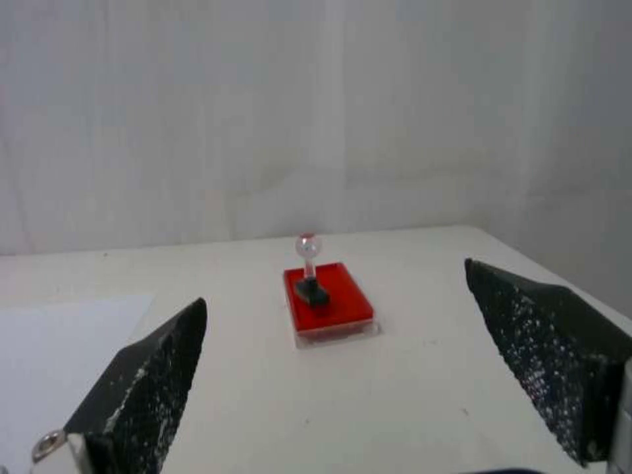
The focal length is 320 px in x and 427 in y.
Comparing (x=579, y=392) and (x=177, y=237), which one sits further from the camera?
(x=177, y=237)

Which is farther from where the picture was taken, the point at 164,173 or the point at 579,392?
the point at 164,173

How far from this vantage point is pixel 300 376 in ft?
0.956

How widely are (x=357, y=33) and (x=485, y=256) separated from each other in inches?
14.01

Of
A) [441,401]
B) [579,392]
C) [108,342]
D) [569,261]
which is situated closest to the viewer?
[579,392]

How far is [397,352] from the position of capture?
1.037 feet

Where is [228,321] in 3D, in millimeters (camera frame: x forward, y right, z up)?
(375, -104, -73)

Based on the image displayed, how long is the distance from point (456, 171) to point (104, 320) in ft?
1.968

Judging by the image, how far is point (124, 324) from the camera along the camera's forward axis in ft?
1.242

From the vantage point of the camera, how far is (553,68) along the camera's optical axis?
0.573 meters

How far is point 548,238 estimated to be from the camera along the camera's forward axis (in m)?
0.635

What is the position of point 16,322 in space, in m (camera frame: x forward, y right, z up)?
(0.389, -0.371, -0.077)

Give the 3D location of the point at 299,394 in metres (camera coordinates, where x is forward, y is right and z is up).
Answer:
(0.272, -0.015, -0.099)

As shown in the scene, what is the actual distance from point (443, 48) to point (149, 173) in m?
0.563

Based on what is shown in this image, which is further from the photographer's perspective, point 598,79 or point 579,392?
point 598,79

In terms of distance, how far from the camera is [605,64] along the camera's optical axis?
568mm

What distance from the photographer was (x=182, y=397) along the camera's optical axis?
0.098 metres

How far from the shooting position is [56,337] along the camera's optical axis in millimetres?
359

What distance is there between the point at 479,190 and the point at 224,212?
0.495m

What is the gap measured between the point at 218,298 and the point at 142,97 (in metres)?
0.338

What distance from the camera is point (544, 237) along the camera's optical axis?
63.5cm

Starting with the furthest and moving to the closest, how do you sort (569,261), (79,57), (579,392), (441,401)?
(569,261) → (79,57) → (441,401) → (579,392)

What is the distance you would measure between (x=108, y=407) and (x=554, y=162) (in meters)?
0.745
